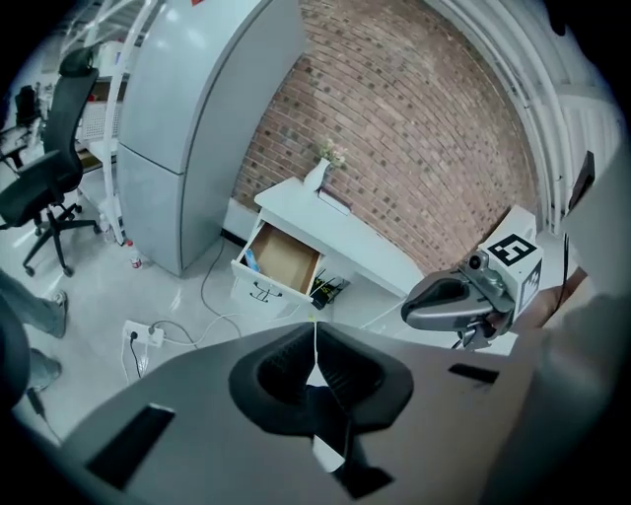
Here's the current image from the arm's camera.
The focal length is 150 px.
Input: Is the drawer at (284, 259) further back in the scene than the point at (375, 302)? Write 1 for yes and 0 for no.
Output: 0
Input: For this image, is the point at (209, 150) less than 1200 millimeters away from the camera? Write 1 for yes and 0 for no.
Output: 1
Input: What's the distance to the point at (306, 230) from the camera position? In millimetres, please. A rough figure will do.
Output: Approximately 528 millimeters.
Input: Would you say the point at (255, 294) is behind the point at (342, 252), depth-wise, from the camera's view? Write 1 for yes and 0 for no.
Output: 1
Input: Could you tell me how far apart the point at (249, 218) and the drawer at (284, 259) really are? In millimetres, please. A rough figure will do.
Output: Approximately 686 millimeters.
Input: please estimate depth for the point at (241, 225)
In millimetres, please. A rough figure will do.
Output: Approximately 1202 millimeters.
